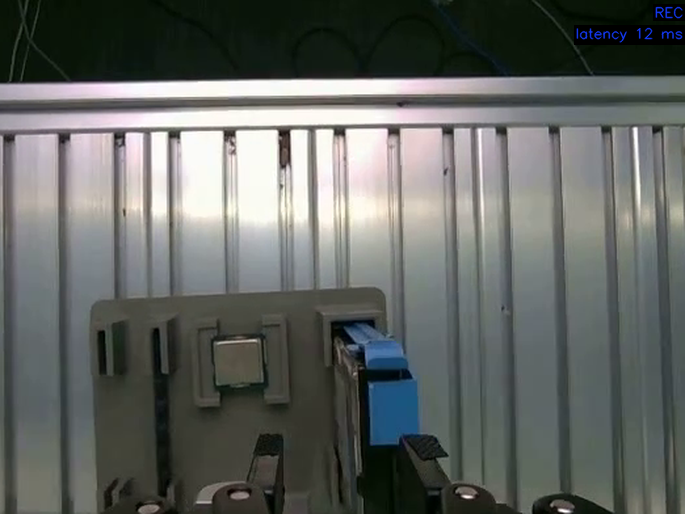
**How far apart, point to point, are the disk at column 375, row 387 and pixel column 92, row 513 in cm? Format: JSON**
{"answer_cm": 26.8}

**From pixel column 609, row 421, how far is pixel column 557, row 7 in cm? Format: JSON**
{"answer_cm": 117.9}

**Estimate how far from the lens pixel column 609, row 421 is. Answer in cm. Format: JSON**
{"answer_cm": 39.0}

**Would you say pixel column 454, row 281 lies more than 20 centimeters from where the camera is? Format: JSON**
{"answer": true}

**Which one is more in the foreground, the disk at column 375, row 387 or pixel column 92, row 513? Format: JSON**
{"answer": "disk at column 375, row 387"}

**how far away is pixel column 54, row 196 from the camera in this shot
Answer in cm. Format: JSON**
{"answer_cm": 36.1}

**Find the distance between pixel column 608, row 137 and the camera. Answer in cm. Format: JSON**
{"answer_cm": 40.2}

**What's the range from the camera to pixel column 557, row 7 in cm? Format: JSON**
{"answer_cm": 126.7}

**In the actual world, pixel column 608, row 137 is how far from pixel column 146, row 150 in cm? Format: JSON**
{"answer_cm": 34.4}

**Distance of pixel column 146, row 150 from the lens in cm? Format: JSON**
{"answer_cm": 37.0}

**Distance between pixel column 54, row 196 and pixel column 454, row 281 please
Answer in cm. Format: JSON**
{"answer_cm": 29.7}

